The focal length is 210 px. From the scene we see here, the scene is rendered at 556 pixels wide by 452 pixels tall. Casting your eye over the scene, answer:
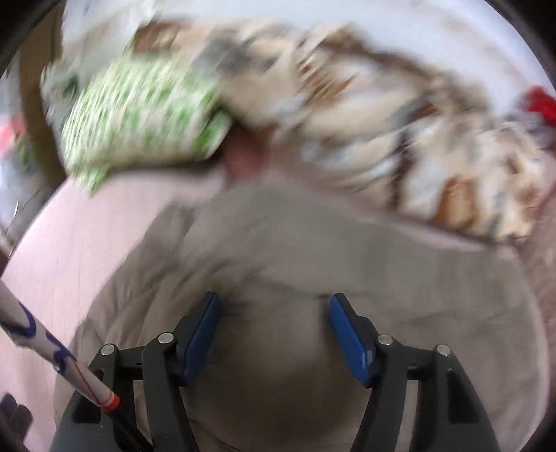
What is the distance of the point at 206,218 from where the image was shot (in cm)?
17.9

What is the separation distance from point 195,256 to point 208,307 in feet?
0.231

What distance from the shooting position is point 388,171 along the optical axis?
0.307m

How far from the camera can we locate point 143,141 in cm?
27.2

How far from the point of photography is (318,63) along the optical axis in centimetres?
27.8

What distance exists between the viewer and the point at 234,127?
33.2cm

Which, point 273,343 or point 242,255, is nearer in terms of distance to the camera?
point 273,343

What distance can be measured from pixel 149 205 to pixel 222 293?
0.948ft

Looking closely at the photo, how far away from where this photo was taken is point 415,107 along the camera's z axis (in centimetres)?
26.5

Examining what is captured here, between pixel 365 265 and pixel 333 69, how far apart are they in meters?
0.363

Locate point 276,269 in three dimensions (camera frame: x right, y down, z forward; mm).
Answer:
(1, 21, 145)

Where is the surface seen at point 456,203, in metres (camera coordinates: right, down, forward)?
(0.338, -0.066, 0.288)

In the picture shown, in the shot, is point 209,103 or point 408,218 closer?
point 209,103

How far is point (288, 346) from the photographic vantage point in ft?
0.365

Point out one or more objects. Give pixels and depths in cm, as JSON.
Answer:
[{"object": "jacket", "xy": [313, 264], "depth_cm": 14.6}]

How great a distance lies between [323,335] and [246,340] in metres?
0.045

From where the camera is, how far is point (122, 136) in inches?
10.47

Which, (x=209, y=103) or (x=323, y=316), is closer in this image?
(x=323, y=316)
